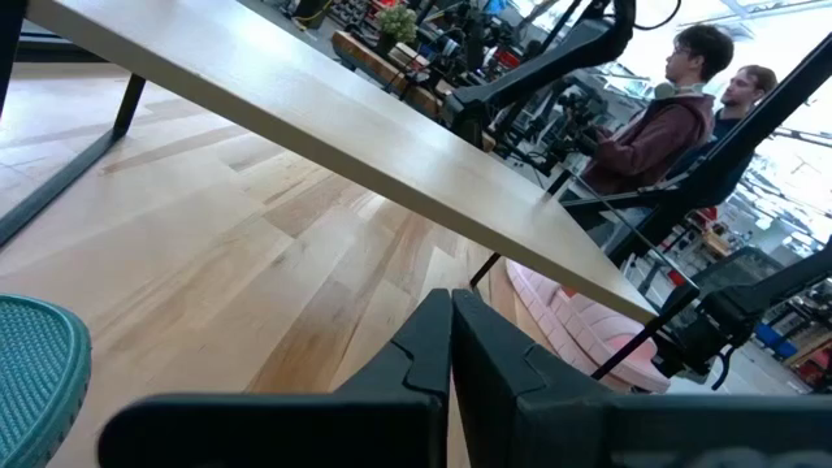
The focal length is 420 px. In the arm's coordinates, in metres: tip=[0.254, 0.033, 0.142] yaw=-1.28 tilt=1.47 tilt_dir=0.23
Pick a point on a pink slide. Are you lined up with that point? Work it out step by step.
Pink slide: pixel (588, 330)
Going straight down, the gripper lands: below the picture
Error right in the picture ≈ 0.292 m
Error up in the picture ≈ 0.298 m
Picture right, in the arm's axes = (cos(yaw), sin(yaw)) = (cos(-1.28), sin(-1.28)) = (0.287, -0.958)
Picture up, in the arm's axes = (-sin(yaw), cos(yaw)) = (0.958, 0.287)
Move = error right × picture right + error up × picture up = 0.292 × (0.287, -0.958) + 0.298 × (0.958, 0.287) = (0.369, -0.194) m
New position = tip + move = (0.254, 0.033) + (0.369, -0.194) = (0.623, -0.161) m
Length of the move = √(0.369² + (-0.194)²) = 0.417 m
Lined up (within 0.02 m)? 0.417 ≥ 0.02, so no
